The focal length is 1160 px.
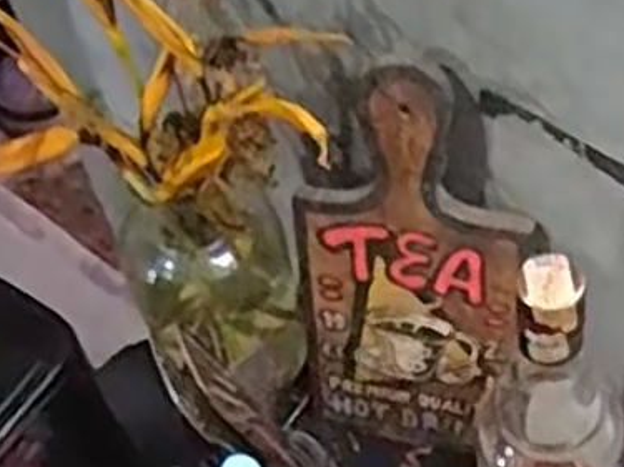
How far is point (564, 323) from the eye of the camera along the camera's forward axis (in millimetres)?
484

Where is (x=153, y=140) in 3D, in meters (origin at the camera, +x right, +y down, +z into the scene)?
(-0.088, -0.051, 0.684)

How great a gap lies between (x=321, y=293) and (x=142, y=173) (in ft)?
0.424

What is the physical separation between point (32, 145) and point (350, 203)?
0.566ft

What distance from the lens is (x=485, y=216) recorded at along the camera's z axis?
2.126ft

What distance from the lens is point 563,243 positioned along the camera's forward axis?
25.59 inches

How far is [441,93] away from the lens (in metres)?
0.634

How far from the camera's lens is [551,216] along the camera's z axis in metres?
0.639

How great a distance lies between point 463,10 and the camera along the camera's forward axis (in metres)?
0.578

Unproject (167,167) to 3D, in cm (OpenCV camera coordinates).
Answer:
(-8.2, -3.7, 69.0)

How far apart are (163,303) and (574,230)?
0.952 feet

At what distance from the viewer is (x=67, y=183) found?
2.400 m

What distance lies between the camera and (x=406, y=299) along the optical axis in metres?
0.702

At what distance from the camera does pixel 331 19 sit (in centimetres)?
66.6

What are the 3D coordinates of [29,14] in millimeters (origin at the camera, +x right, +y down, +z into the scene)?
(-240, -186, 1064)
